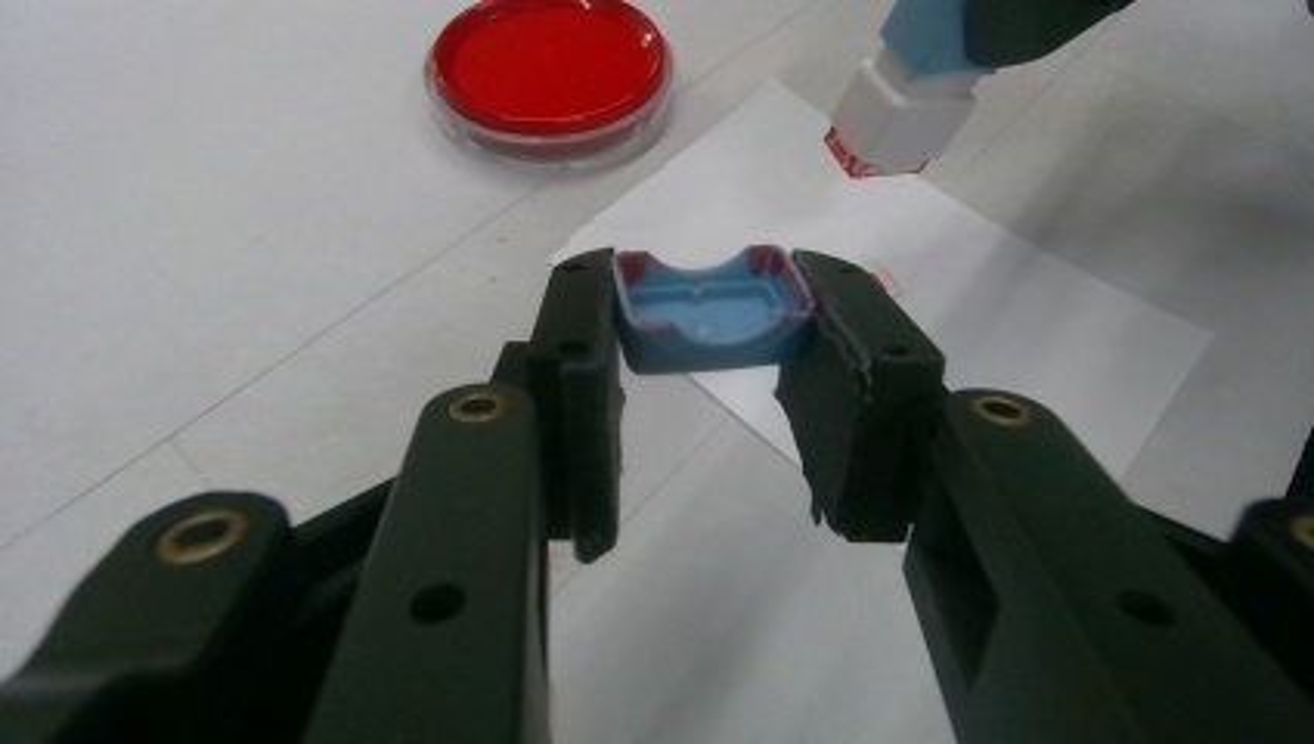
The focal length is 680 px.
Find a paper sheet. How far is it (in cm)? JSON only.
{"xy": [1042, 333], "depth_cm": 18.1}
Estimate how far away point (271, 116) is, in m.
0.219
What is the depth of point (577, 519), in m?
0.079
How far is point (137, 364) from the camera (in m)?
0.167
